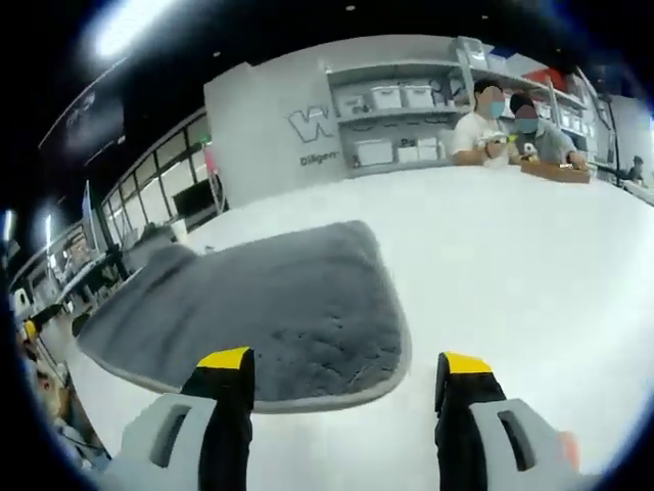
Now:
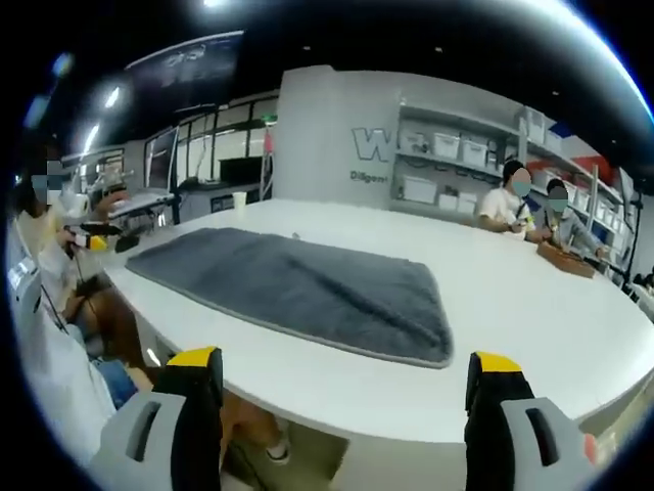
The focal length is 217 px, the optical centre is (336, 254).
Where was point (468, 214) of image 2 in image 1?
[432, 159]
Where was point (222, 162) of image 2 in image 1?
[175, 197]
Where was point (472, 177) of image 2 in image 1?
[425, 122]
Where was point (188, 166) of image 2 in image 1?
[146, 215]
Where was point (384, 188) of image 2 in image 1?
[338, 162]
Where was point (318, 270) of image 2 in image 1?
[233, 282]
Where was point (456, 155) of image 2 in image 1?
[400, 104]
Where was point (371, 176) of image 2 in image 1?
[322, 155]
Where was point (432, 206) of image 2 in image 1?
[393, 163]
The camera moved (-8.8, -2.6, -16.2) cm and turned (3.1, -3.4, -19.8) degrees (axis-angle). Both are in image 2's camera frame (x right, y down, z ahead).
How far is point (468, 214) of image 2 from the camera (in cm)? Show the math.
Same point in image 1: (432, 159)
Lens distortion: too large to triangulate
Depth ≈ 222.9 cm
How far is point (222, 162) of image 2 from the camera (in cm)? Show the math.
Same point in image 1: (175, 197)
Lens distortion: too large to triangulate
Depth ≈ 337.2 cm
